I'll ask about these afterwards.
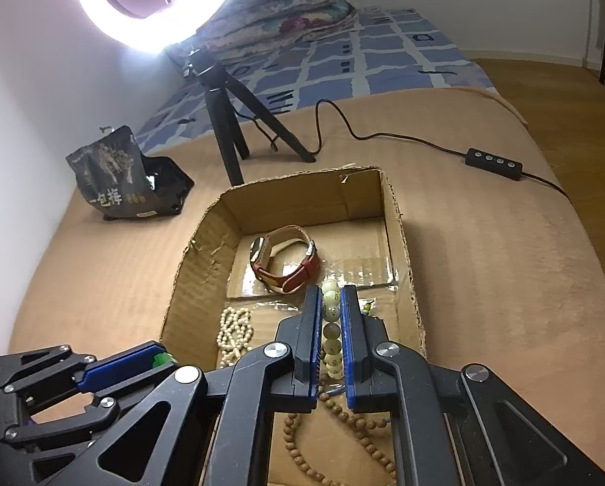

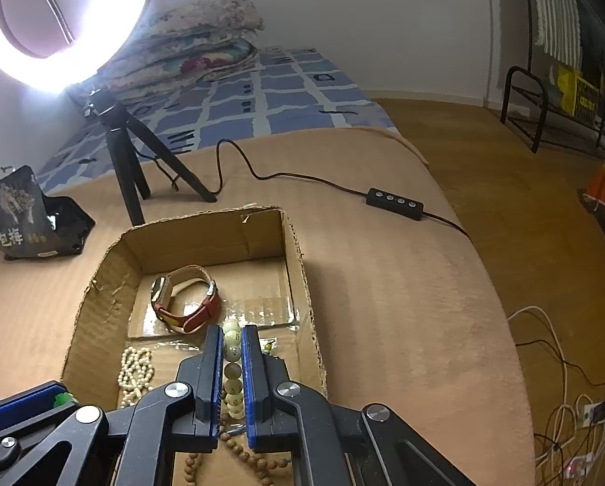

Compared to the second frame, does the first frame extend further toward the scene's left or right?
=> Left
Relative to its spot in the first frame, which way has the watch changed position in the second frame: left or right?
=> Left
